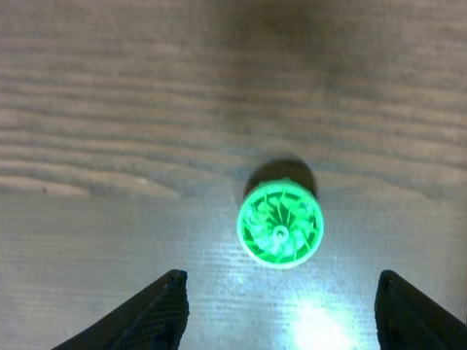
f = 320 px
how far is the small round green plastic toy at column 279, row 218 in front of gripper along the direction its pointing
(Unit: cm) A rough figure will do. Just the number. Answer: 8
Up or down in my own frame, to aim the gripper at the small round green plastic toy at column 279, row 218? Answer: down
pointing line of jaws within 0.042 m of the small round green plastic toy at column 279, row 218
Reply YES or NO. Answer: YES.
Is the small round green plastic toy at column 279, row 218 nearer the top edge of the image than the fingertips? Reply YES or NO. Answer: YES.
